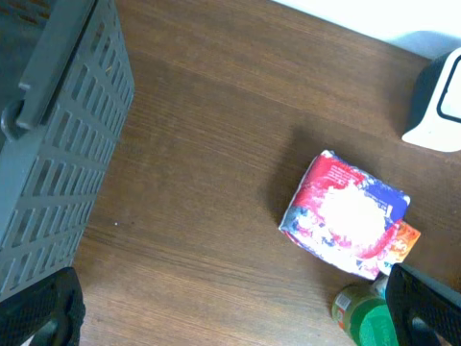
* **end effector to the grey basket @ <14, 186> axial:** 93 millimetres
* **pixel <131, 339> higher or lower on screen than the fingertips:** Lower
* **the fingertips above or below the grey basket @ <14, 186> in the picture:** Below
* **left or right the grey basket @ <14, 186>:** Left
